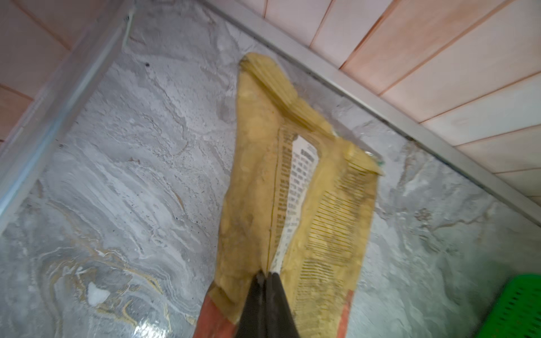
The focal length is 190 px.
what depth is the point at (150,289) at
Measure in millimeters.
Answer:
188 millimetres
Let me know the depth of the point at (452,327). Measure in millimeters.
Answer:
232 millimetres
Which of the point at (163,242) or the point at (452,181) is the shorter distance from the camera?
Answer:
the point at (163,242)
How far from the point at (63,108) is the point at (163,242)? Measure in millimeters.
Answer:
157 millimetres
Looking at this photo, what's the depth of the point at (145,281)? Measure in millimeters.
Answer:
187 millimetres
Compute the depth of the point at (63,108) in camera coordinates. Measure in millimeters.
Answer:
186 millimetres
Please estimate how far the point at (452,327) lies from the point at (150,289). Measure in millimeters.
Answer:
354 millimetres
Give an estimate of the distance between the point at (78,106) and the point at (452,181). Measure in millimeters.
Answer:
437 millimetres
